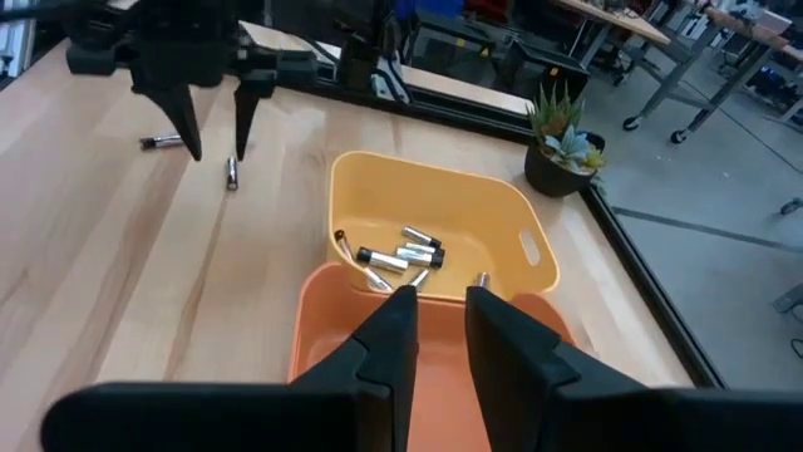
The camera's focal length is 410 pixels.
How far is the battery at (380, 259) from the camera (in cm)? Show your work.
Real span ≈ 4.8 cm
Edge pixels: (358, 253), (406, 268)
Apparent span = √((406 - 358)² + (268 - 253)²) = 50 px
Depth = focal length · real span / apparent span = 410 · 4.8 / 50 = 39.4 cm
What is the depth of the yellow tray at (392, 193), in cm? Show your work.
Real span ≈ 21.1 cm
Edge pixels: (328, 216), (548, 242)
Apparent span = √((548 - 328)² + (242 - 216)²) = 222 px
Depth = focal length · real span / apparent span = 410 · 21.1 / 222 = 39.0 cm
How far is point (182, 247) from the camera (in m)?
0.337
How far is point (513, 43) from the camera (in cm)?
231.9
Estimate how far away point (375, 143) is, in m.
0.537
